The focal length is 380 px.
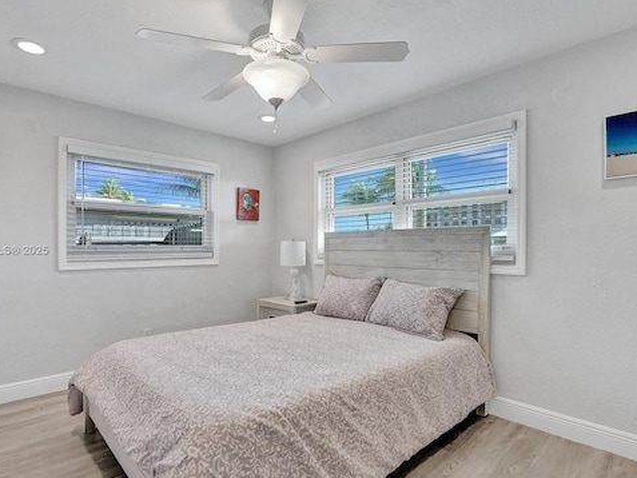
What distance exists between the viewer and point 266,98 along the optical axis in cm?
199

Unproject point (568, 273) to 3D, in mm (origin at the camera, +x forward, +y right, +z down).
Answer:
(2507, 1602, 223)

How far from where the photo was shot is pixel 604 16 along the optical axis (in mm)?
2209

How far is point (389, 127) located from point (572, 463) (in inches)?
110

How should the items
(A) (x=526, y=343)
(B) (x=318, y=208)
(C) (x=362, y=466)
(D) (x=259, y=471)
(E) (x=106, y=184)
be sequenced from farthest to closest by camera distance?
(B) (x=318, y=208)
(E) (x=106, y=184)
(A) (x=526, y=343)
(C) (x=362, y=466)
(D) (x=259, y=471)

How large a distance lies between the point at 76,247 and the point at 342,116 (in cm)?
272

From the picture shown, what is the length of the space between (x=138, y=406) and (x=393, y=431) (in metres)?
1.24

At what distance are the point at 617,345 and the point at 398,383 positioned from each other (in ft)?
4.54

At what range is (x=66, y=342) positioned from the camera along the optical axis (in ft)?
10.4

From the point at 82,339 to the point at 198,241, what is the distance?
1453 millimetres

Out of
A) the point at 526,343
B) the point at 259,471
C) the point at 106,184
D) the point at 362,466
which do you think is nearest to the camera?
the point at 259,471

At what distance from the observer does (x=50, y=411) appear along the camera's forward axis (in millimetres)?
2729

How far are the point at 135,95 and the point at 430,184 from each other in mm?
2614

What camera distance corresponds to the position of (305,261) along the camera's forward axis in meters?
4.23

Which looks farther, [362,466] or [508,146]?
[508,146]

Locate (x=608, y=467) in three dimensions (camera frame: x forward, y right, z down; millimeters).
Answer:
(2156, 1620, 1287)

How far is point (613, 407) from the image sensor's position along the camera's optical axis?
232 centimetres

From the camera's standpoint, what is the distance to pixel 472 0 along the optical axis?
2.03m

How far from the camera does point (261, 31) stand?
189 cm

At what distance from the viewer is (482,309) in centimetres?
280

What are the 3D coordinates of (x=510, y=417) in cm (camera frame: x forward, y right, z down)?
(272, 136, 127)

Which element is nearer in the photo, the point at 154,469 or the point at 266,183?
the point at 154,469

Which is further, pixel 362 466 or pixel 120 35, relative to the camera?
pixel 120 35
